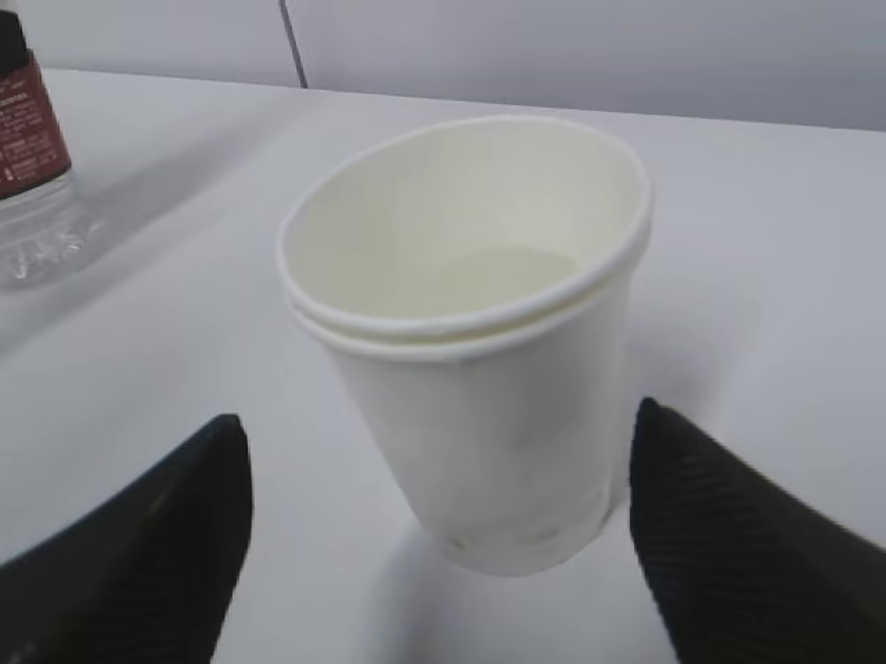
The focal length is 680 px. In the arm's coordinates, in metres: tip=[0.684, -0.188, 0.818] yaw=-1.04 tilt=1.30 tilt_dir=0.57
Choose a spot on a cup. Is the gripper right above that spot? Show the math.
Cup: at (471, 347)
Going straight down, the gripper lands at: (476, 610)
Error right in the picture ≈ 0.008 m
Error up in the picture ≈ 0.012 m
Picture right, in the arm's axes = (cos(yaw), sin(yaw)) = (cos(-1.04), sin(-1.04)) = (0.506, -0.862)
Picture up, in the arm's axes = (-sin(yaw), cos(yaw)) = (0.862, 0.506)
Move = error right × picture right + error up × picture up = 0.008 × (0.506, -0.862) + 0.012 × (0.862, 0.506) = (0.014, -0.001) m
Goal = tip + move = (0.684, -0.188) + (0.014, -0.001) = (0.698, -0.189) m
Distance to move = √(0.014² + (-0.001)²) = 0.014 m
Lined up (within 0.02 m)? 0.014 < 0.02, so yes
